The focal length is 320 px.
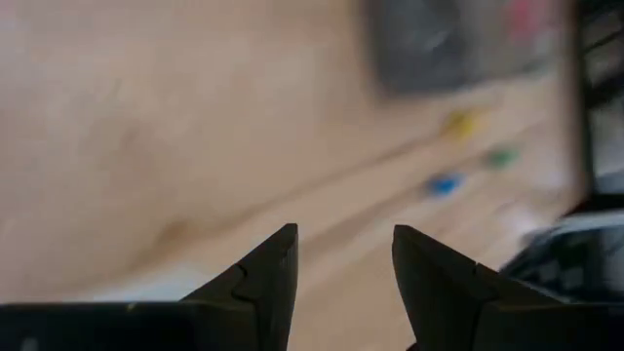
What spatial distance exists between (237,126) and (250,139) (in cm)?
1.5

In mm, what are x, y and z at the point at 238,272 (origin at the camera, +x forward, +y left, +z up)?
(70, 17, -21)

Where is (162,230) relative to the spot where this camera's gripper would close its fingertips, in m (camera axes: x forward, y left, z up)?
(0.126, 0.124, -0.020)

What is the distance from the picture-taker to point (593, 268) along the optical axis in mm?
630

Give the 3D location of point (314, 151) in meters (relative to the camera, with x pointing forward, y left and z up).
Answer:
(0.299, 0.000, 0.026)

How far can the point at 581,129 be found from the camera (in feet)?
1.949

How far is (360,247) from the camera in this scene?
337 mm

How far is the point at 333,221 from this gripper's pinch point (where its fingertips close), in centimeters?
20.9

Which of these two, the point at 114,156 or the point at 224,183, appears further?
the point at 224,183

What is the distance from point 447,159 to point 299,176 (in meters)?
0.214

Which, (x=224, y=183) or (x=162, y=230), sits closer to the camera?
(x=162, y=230)

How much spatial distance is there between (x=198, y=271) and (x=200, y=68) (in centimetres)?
15.9

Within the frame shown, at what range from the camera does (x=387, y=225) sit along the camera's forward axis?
35.5 centimetres

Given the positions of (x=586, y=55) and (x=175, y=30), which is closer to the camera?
(x=175, y=30)

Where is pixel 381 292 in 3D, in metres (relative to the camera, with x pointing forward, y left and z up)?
(0.358, -0.076, -0.130)

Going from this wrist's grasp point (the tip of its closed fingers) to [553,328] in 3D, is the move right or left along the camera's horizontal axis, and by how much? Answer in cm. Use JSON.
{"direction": "right", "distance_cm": 2.3}

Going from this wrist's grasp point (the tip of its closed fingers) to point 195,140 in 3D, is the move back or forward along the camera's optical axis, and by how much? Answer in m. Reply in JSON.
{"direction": "forward", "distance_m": 0.134}

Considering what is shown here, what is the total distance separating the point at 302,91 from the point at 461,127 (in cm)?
23.9

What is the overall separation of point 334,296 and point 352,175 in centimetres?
12.5

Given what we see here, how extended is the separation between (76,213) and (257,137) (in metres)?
0.139

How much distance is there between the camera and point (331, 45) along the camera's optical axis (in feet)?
0.990

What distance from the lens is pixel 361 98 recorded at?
0.324 m

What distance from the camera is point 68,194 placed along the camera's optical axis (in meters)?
0.205

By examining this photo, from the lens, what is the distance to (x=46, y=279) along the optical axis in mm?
201

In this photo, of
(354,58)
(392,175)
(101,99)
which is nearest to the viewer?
(101,99)

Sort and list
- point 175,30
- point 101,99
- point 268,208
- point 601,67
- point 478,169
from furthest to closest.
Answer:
point 601,67
point 478,169
point 268,208
point 175,30
point 101,99

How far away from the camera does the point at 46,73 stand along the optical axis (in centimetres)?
19.5
